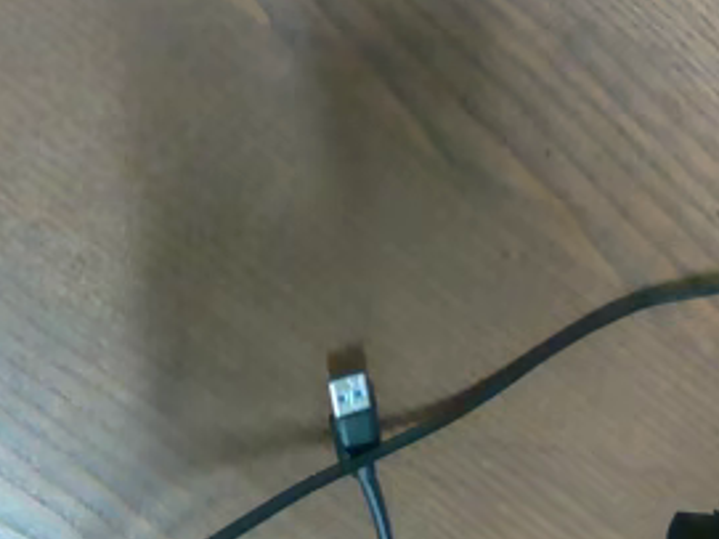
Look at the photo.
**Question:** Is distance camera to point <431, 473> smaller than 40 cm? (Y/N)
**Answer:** Y

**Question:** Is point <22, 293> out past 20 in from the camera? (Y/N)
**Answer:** N

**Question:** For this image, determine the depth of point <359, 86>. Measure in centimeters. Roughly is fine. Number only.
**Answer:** 30

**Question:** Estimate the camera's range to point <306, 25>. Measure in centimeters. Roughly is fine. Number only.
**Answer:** 30

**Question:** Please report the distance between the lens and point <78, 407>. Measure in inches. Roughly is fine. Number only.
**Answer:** 10

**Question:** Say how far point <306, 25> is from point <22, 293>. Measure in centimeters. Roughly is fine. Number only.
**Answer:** 13

